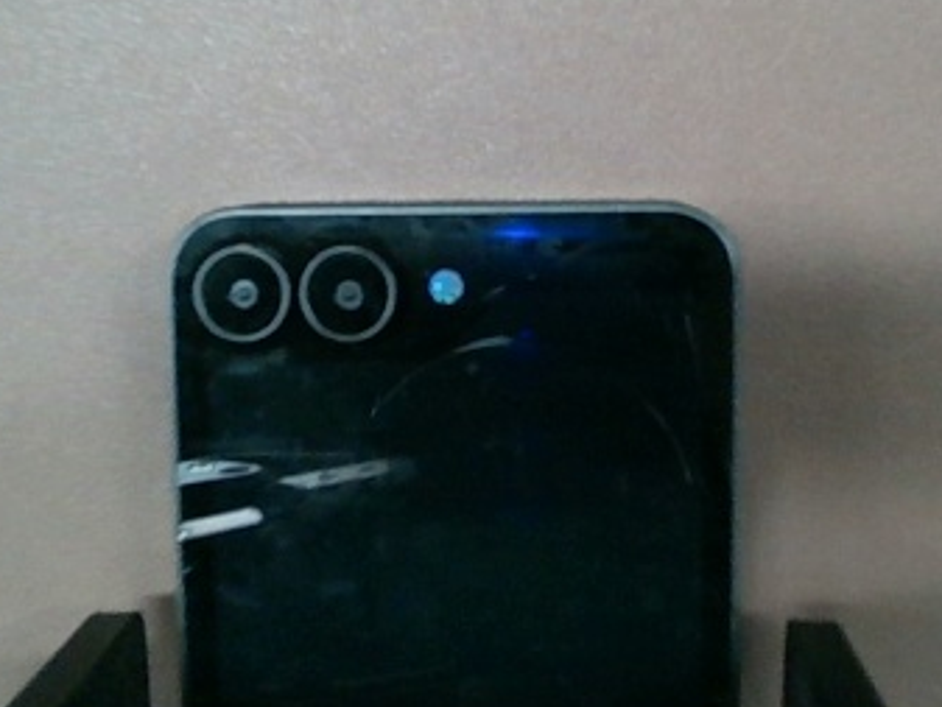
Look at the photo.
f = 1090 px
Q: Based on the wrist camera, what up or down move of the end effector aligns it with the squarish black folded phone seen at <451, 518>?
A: up by 1.2 in
